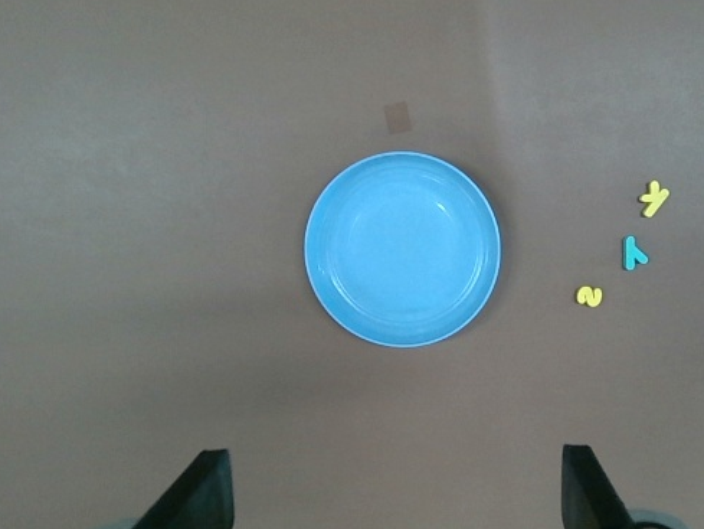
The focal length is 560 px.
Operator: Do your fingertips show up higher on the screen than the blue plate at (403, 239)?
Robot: No
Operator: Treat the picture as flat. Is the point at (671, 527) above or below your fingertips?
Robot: Below
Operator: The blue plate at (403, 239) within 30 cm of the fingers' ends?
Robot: No
